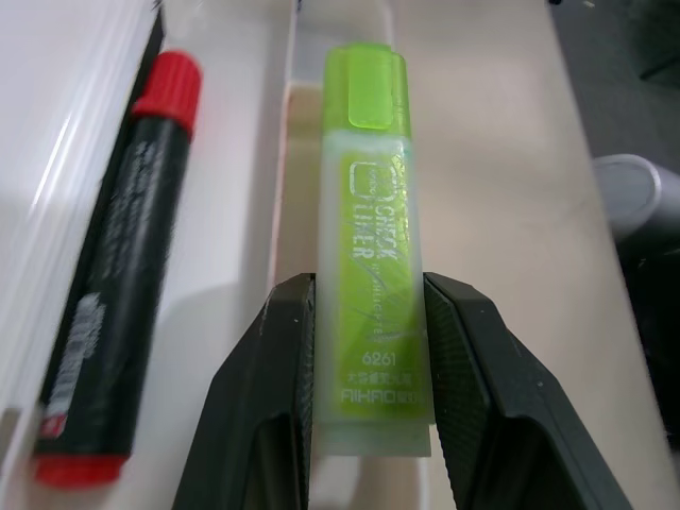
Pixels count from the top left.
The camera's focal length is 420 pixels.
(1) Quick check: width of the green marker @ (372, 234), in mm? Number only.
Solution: 22
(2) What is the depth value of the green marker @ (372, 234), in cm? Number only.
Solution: 9.2
